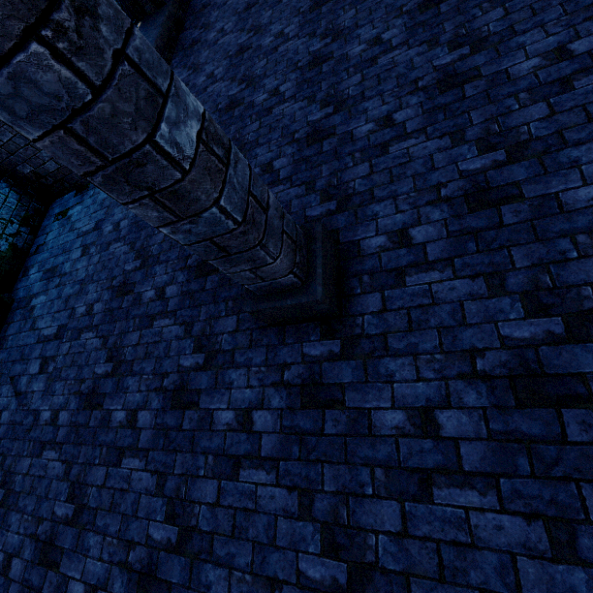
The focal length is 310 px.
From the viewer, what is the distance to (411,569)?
189cm

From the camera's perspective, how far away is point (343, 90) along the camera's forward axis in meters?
3.85

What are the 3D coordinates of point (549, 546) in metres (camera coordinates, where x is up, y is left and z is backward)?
(-1.33, -1.35, -1.66)

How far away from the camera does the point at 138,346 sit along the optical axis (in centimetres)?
382

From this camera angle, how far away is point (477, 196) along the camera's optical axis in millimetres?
2555

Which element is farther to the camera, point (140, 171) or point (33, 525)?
point (33, 525)

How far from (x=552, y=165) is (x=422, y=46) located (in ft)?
7.33

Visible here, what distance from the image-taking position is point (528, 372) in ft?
6.47

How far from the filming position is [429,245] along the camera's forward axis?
8.48 ft

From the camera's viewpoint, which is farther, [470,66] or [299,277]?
[470,66]

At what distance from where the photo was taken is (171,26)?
21.8 feet

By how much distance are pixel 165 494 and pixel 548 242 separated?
3.77 m

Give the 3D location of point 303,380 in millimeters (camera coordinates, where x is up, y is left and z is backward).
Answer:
(-715, -62, -2656)

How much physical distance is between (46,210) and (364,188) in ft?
24.6

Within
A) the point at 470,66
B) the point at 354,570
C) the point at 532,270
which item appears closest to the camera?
the point at 354,570

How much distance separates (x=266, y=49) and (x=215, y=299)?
4529mm

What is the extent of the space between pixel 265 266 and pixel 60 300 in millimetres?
4833

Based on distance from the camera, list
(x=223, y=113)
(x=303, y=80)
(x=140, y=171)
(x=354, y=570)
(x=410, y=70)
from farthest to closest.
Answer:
(x=223, y=113), (x=303, y=80), (x=410, y=70), (x=354, y=570), (x=140, y=171)

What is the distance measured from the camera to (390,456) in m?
2.15

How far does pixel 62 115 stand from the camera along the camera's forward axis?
112cm

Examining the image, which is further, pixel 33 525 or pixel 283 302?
pixel 33 525

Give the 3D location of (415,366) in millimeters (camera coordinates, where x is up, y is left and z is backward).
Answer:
(-518, -876, -2291)

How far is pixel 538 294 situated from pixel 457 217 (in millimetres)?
844
